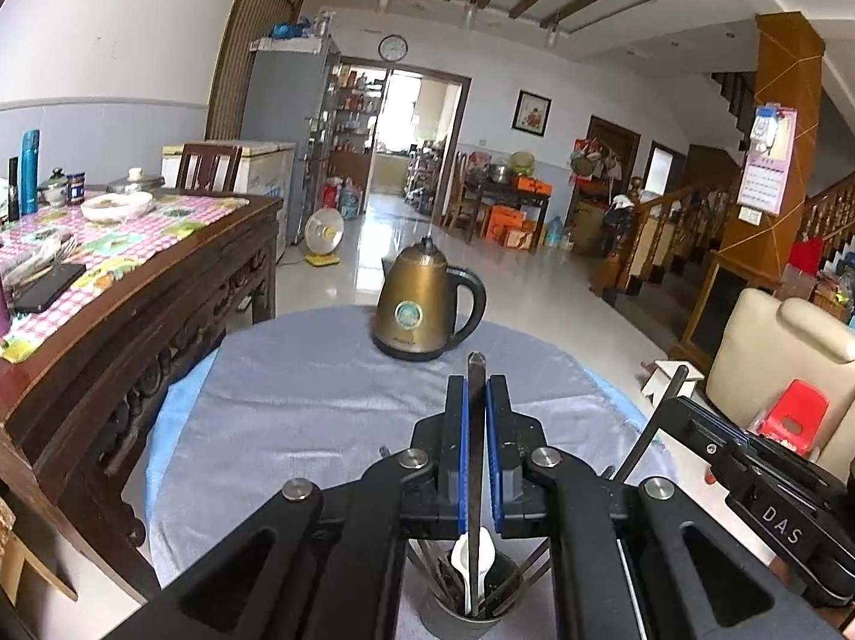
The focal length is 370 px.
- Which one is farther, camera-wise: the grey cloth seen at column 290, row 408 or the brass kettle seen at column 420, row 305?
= brass kettle
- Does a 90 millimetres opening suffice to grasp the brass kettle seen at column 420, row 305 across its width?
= no
